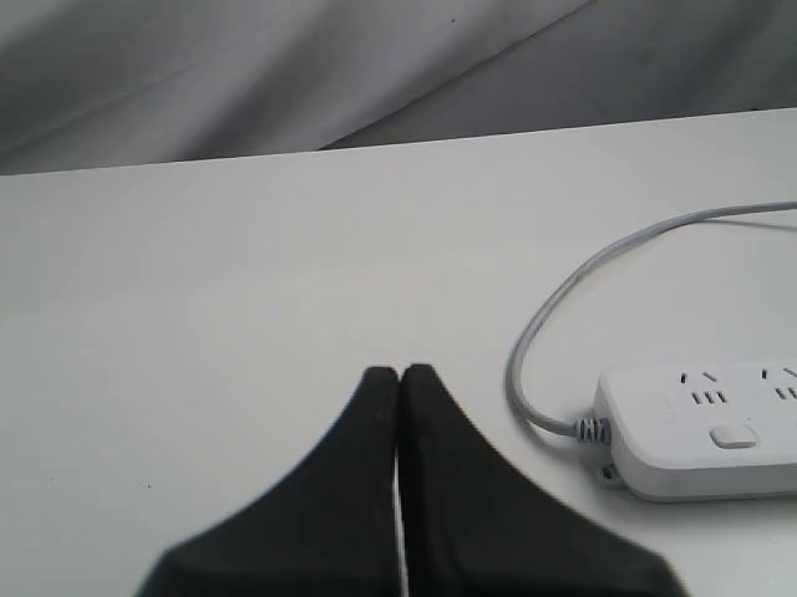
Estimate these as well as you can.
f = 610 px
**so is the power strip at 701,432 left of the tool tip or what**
No

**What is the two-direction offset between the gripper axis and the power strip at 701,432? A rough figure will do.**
In the end effector's frame, pointing the fingers straight at the power strip at 701,432 calls for a shift of 14 cm to the right and 10 cm down.

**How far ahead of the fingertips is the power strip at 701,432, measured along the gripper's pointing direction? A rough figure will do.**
The approach depth from the fingertips to the power strip at 701,432 is about 15 cm.

